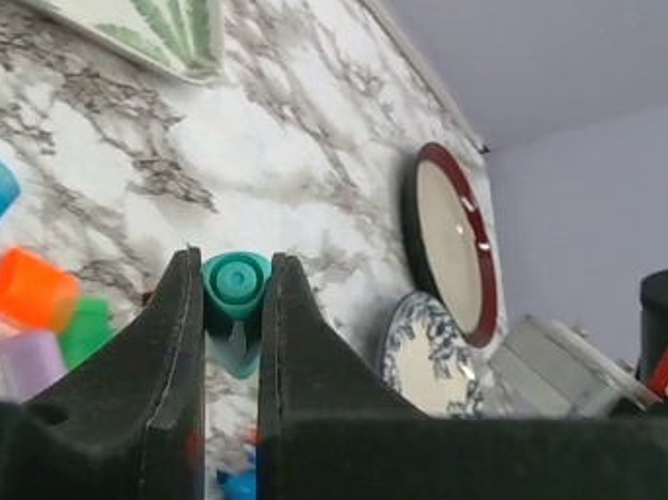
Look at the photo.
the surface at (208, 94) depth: 45.9 cm
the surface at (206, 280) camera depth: 12.6 cm
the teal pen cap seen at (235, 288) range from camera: 12.6 cm
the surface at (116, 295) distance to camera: 35.4 cm
